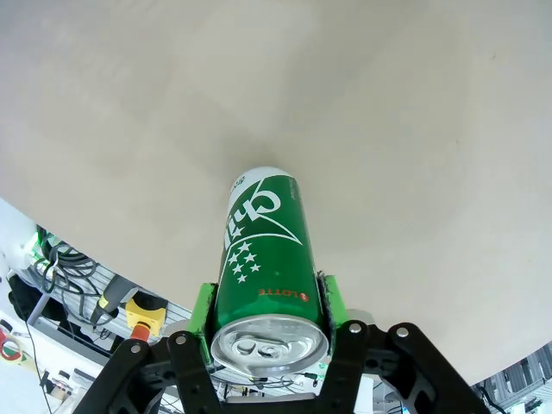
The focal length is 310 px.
Operator: How far does the spot at (127, 154) sit from the spot at (383, 287)?
A) 59.5 centimeters
B) 122.8 centimeters
C) 28.8 centimeters
Robot: C
Operator: Which of the spot at (202, 222) or the spot at (373, 109) is the shorter distance from the camera?
A) the spot at (373, 109)
B) the spot at (202, 222)
Robot: A
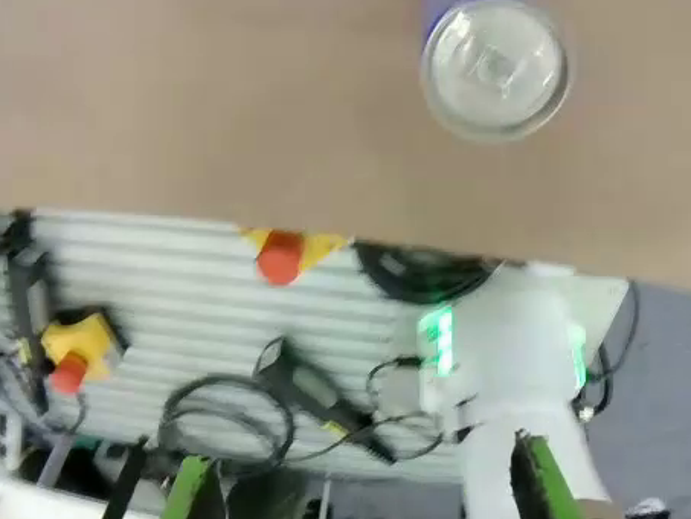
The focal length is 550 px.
Operator: How far does the spot at (406, 240) sit from the spot at (356, 405)?
A) 19.7 centimeters
B) 10.4 centimeters
C) 5.5 centimeters
D) 37.3 centimeters
Robot: D
